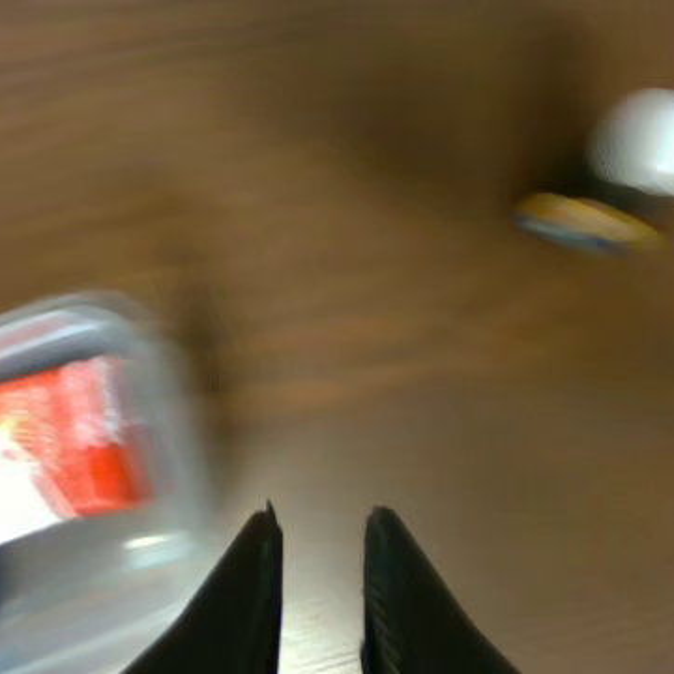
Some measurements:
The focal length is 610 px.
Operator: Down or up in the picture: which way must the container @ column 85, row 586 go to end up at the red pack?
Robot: Up
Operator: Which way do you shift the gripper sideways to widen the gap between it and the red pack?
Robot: Right
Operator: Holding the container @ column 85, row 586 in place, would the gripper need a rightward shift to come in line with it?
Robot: No
